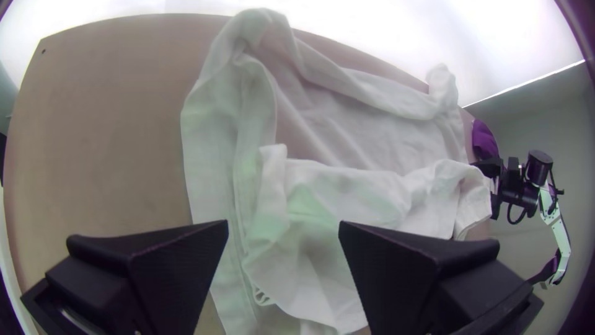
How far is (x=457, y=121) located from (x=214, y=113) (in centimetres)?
51.4

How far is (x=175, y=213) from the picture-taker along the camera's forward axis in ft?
0.466

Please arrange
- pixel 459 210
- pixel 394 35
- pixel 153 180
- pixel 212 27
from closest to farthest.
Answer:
1. pixel 153 180
2. pixel 212 27
3. pixel 459 210
4. pixel 394 35

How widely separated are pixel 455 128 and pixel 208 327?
0.555 m

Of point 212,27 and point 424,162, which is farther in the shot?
point 424,162

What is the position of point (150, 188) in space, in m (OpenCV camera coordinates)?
(-0.097, 0.012, 0.137)

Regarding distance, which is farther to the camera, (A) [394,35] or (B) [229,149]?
(A) [394,35]

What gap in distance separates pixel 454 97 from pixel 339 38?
290 millimetres

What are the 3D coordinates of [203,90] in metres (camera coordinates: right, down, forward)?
(-0.067, -0.069, 0.165)

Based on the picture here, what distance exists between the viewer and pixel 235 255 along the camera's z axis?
155mm

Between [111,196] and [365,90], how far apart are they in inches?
11.70

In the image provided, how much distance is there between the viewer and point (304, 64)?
208 mm

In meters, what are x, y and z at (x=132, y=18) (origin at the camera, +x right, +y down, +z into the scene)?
(-0.159, -0.163, 0.139)

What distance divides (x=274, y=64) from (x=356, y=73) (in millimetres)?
122

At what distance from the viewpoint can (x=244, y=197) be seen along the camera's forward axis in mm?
163

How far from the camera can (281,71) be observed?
201 mm

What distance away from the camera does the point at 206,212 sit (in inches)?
5.98

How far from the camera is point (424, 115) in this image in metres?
0.305

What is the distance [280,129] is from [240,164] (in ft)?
0.166

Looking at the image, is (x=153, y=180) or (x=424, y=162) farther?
(x=424, y=162)

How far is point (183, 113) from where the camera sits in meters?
0.155

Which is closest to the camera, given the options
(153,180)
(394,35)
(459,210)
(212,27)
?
(153,180)

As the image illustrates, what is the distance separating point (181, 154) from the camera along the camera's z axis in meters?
0.151
